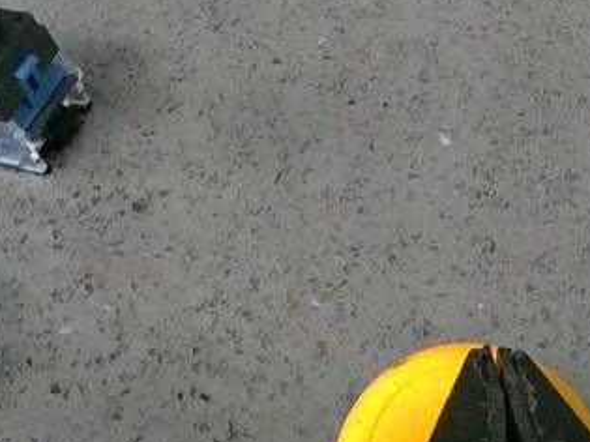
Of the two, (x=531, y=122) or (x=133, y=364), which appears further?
(x=531, y=122)

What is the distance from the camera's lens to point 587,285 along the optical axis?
190 mm

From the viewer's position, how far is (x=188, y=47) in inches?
10.15

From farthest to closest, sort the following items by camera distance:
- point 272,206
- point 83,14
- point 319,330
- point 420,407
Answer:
point 83,14
point 272,206
point 319,330
point 420,407

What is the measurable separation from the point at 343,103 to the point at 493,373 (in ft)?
0.51

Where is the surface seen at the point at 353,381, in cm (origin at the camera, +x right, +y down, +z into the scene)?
(1.5, 4.0, 18.7)

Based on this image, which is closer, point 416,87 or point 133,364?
point 133,364

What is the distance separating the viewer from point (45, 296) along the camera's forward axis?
0.21 m

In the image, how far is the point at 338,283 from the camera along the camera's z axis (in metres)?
0.20

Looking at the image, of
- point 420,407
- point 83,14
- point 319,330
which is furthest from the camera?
point 83,14

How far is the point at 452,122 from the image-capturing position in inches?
8.86

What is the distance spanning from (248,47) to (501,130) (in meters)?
0.09

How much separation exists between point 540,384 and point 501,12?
0.19 meters

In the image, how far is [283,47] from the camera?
0.824ft

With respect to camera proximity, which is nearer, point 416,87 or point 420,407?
point 420,407

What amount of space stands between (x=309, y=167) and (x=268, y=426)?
7.7cm

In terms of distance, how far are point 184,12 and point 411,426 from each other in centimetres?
20.0

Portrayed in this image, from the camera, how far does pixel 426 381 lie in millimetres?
107

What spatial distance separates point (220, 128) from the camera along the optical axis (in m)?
0.24

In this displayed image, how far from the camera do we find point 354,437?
0.11m

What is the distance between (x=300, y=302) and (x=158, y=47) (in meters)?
0.11

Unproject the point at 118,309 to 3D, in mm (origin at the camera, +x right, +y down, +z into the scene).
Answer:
(-46, 24, 208)

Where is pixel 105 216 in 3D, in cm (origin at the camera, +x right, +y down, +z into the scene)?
(-5.4, -0.1, 22.5)
